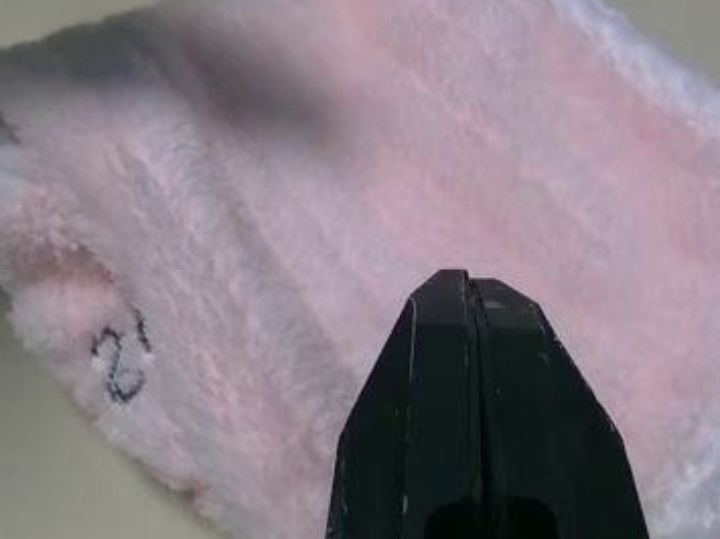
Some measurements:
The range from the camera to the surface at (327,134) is 16.2 centimeters.
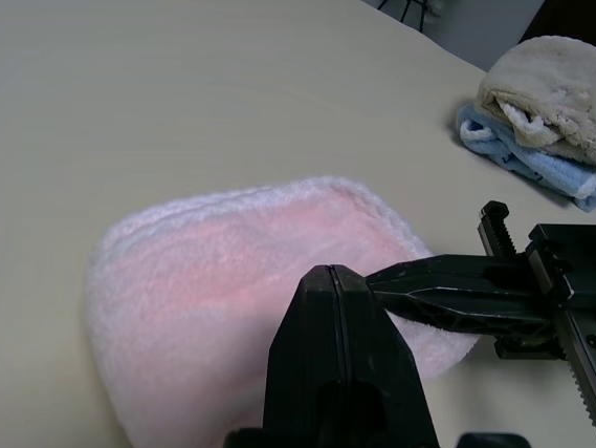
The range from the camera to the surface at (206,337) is 15.5 centimeters.
